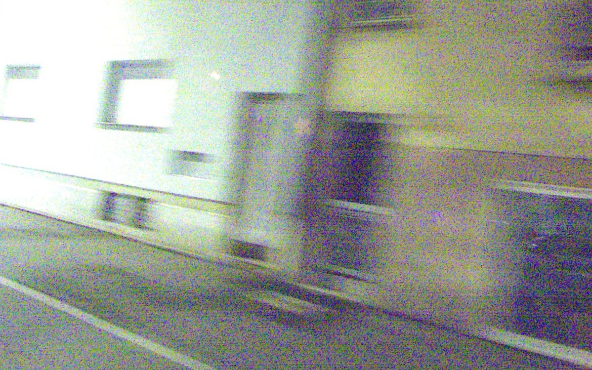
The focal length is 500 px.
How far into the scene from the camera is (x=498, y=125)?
5284 mm

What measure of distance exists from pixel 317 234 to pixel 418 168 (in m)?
1.66

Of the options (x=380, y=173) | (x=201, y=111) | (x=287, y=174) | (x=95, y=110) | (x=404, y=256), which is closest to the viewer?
(x=404, y=256)

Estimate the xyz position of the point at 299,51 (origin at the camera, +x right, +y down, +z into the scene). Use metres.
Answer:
(0.06, -1.75, 6.80)

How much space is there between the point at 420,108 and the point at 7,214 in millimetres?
7904

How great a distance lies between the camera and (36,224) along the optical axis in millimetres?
9029

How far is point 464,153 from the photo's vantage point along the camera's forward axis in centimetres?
539

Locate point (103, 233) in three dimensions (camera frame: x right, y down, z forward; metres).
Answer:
(-3.19, 0.77, 8.74)

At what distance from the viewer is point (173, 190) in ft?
26.4

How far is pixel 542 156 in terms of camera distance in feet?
16.3

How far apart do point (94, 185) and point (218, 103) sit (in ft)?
10.9

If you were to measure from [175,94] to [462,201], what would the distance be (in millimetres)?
4974

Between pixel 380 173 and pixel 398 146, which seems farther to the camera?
pixel 380 173

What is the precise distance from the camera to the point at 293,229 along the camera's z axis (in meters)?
6.60

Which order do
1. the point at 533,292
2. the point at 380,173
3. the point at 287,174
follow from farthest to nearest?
the point at 287,174, the point at 380,173, the point at 533,292

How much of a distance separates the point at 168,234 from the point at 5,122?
5621 millimetres

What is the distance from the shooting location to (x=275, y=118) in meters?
7.38

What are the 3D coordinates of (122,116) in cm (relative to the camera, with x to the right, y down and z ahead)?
(-312, -120, 941)

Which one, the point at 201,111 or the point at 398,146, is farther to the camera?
the point at 201,111

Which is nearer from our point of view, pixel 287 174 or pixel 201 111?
pixel 287 174

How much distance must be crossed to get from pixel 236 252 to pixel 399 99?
329 cm

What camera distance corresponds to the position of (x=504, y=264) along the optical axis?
510 centimetres

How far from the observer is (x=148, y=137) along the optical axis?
8525 mm
